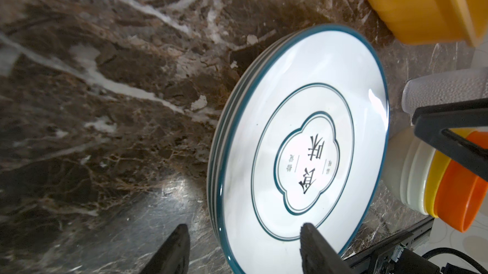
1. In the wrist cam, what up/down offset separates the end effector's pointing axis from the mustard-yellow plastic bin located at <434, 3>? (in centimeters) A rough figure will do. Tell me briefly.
Just 11 centimetres up.
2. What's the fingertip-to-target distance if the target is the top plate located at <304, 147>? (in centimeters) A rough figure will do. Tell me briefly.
About 9 centimetres.
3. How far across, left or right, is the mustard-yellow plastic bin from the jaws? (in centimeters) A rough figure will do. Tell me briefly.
Probably 16 centimetres to the right.
